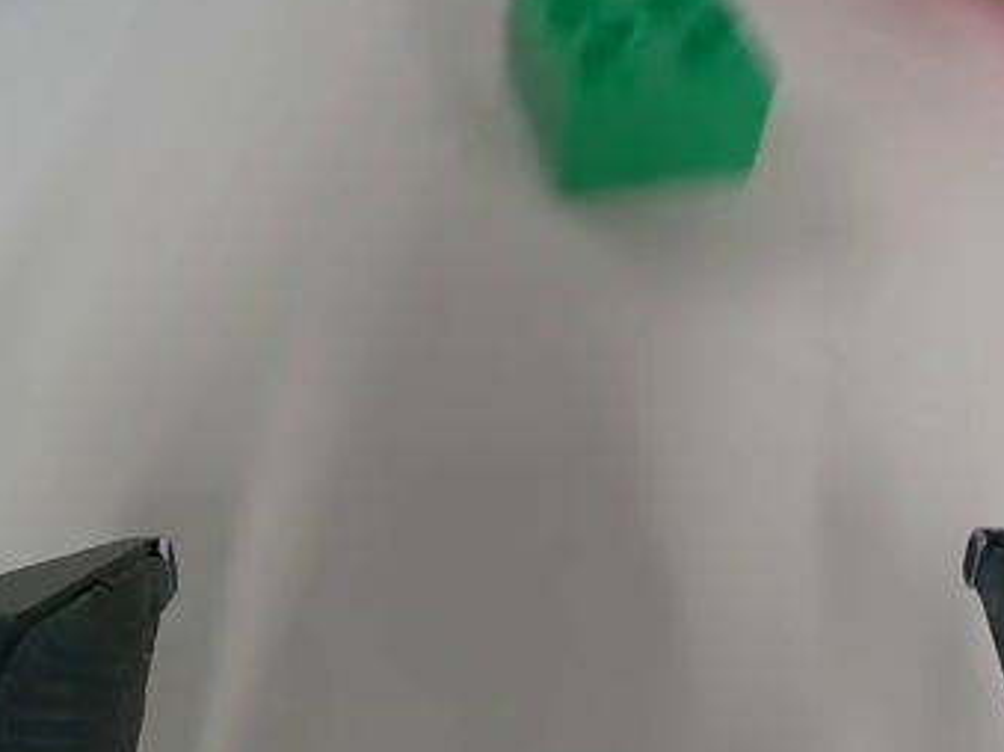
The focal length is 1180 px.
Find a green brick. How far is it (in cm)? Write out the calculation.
Pixel: (641, 66)
Opposite edges: (514, 80), (764, 55)
Span in pixels = √((764 − 514)² + (80 − 55)²) = 251 px
Actual span ≈ 3.9 cm
Depth = focal length × actual span ÷ span in pixels = 1180 × 3.9 ÷ 251 = 18.3 cm
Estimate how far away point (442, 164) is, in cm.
18.1
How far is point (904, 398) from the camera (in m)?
0.158
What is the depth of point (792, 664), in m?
0.133
